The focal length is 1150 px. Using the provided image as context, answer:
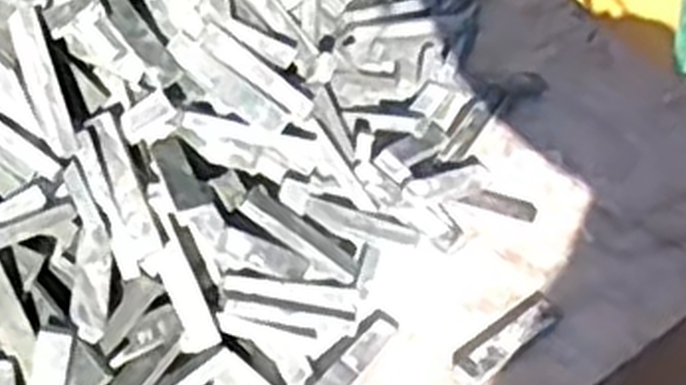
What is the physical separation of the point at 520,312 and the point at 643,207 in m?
0.104

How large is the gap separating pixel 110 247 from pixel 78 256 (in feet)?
0.043

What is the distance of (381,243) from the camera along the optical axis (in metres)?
0.533

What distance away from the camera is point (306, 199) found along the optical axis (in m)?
0.533

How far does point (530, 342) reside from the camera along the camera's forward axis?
1.689 feet

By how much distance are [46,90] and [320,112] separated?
0.477 feet

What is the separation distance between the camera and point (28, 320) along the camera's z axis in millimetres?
417

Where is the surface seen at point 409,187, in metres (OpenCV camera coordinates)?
(0.031, -0.002, 0.546)

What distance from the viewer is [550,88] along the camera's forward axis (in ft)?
2.096

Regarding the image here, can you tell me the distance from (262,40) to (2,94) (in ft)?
0.407

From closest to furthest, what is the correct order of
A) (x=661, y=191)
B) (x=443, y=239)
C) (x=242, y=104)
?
1. (x=242, y=104)
2. (x=443, y=239)
3. (x=661, y=191)

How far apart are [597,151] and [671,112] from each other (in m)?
0.058

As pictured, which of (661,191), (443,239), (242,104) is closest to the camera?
(242,104)

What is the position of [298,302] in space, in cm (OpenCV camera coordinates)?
(-2.0, 4.8, 50.4)

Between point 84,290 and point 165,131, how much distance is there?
8.6cm

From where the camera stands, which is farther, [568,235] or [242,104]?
[568,235]

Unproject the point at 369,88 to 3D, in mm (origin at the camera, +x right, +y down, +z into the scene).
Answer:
(14, -55, 610)

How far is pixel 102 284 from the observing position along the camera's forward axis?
1.465 ft

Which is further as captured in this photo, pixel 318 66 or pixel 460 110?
pixel 460 110

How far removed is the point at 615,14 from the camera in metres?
1.030

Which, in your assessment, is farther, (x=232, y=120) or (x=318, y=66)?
(x=318, y=66)

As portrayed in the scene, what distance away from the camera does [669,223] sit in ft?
1.899

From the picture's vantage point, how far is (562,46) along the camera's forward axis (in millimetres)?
666
